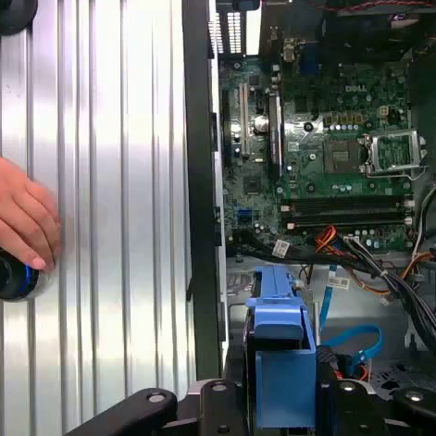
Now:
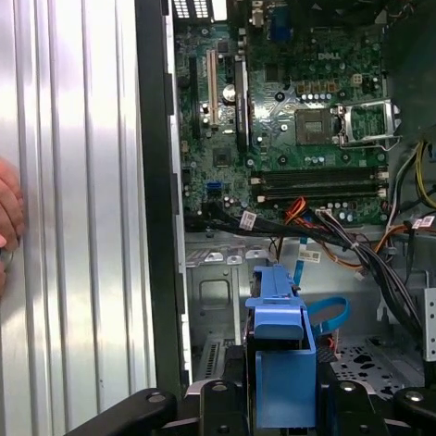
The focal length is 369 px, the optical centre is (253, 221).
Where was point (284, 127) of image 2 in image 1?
[313, 156]
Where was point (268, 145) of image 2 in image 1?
[297, 174]
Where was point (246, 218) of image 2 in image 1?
[279, 246]
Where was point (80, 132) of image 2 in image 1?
[116, 160]
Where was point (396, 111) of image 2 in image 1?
[422, 142]
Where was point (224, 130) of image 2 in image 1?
[254, 159]
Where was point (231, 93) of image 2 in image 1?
[262, 123]
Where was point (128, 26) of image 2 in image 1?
[163, 59]
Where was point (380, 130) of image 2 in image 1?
[406, 160]
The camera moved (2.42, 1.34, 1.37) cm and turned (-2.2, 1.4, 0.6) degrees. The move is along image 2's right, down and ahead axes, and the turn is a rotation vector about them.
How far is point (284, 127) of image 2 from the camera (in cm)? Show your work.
Same point in image 1: (313, 156)
Lens distortion: small
Corrected for the turn = (313, 156) rotated by (2.2, -1.4, -0.6) degrees = (303, 141)
Parallax in x = 303 − 284 = 19 px
Pixels from centre = 303 − 253 = 50 px
Depth = (focal length × move right − pixels from centre × move ahead) ÷ parallax = (369 × 2.42 − 50 × 1.37) ÷ 19 = (892.98 − 68.5) ÷ 19 = 824.48 ÷ 19 = 43.4 cm
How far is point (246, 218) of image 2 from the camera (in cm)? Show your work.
Same point in image 1: (279, 246)
Lens distortion: small
Corrected for the turn = (279, 246) rotated by (2.2, -1.4, -0.6) degrees = (270, 232)
Parallax in x = 270 − 246 = 24 px
Pixels from centre = 270 − 253 = 17 px
Depth = (focal length × move right − pixels from centre × move ahead) ÷ parallax = (369 × 2.42 − 17 × 1.37) ÷ 24 = (892.98 − 23.29) ÷ 24 = 869.69 ÷ 24 = 36.2 cm
